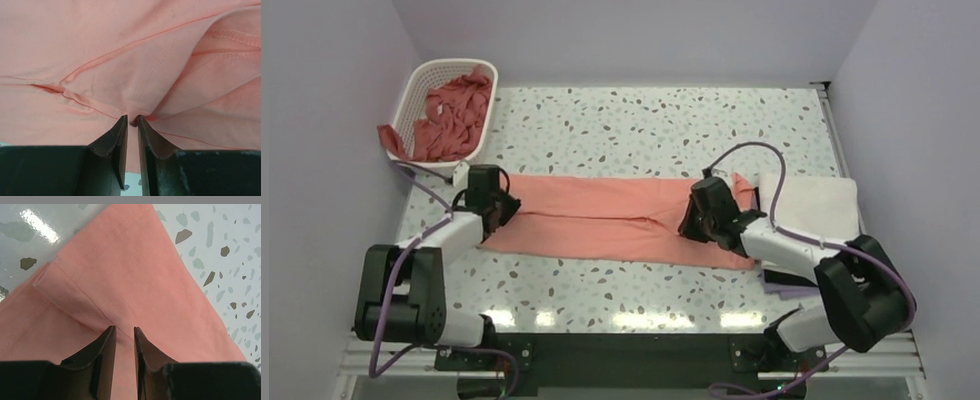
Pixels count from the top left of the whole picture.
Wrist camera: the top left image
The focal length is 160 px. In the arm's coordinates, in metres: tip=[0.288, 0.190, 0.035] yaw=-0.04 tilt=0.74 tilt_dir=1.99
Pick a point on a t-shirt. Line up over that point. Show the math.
T-shirt: pixel (102, 41)
Where the gripper would land: (134, 117)
Offset right in the image: about -0.031 m
Offset up in the image: about 0.071 m
Image right, in the arm's axes = (cos(yaw), sin(yaw)) = (cos(-0.04), sin(-0.04)) = (0.999, -0.040)
Image up, in the arm's axes = (-sin(yaw), cos(yaw)) = (0.040, 0.999)
Move = offset right * image right + offset up * image up = -0.031 * (0.999, -0.040) + 0.071 * (0.040, 0.999) = (-0.028, 0.072) m
New position = tip + move = (0.288, 0.190) + (-0.028, 0.072) = (0.260, 0.262) m
Distance to move = sqrt((-0.028)^2 + 0.072^2) = 0.077 m
Lined up already (within 0.02 m)? 0.077 >= 0.02, so no
